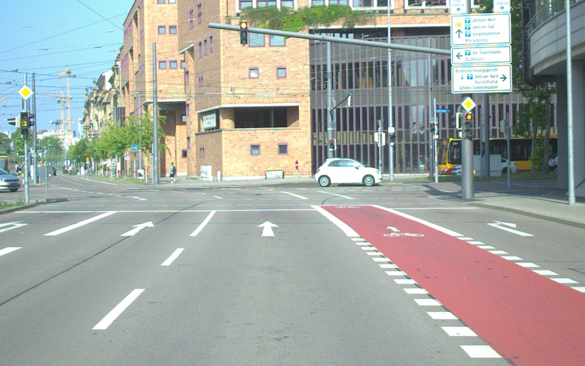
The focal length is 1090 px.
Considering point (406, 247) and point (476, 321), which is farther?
point (406, 247)

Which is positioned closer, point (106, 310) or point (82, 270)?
point (106, 310)

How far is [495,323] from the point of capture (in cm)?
1035

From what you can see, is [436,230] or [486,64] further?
[486,64]

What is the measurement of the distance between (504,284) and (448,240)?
6869 millimetres

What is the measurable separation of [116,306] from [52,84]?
28065 mm

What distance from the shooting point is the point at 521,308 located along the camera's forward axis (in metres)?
11.2

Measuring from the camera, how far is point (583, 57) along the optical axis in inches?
1272

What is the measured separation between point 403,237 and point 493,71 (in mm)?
20405

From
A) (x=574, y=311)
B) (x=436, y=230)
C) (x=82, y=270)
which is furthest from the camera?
(x=436, y=230)

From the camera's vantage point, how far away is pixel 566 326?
1017 cm

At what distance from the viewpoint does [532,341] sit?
934 cm

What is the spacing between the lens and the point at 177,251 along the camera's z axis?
17.9 metres

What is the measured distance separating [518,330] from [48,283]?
6076mm

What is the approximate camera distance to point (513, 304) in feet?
38.2

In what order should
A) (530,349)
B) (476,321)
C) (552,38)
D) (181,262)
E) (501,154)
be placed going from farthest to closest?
(501,154) > (552,38) > (181,262) > (476,321) > (530,349)

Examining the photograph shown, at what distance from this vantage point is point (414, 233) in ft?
72.2

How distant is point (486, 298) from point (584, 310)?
119cm

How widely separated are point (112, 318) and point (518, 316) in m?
3.97

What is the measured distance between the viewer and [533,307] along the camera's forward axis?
11.4 m

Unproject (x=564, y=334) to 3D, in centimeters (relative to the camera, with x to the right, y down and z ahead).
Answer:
(242, 133, 966)

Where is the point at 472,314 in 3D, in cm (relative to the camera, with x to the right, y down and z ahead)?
(180, 131, 1088)

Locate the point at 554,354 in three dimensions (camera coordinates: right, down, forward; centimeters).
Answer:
(209, 136, 867)
